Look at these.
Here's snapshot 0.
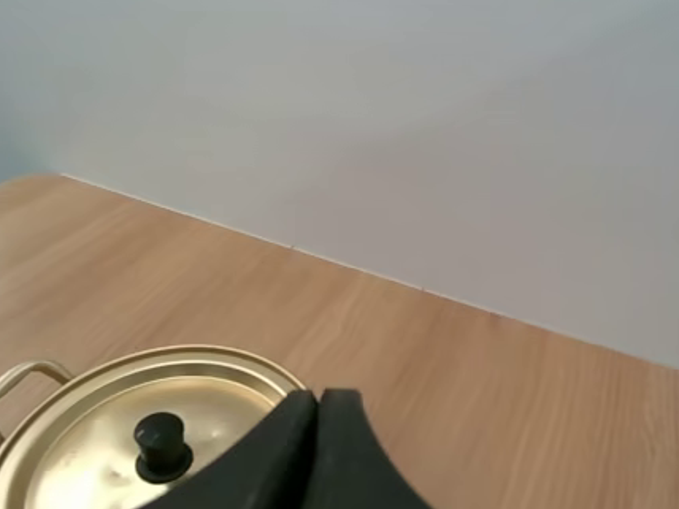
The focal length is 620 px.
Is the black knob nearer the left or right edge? left
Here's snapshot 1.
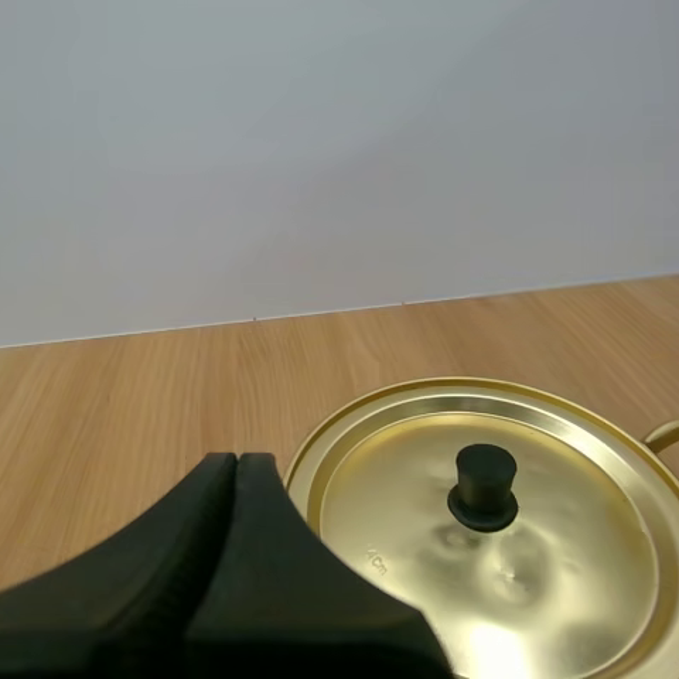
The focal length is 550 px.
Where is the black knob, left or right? right
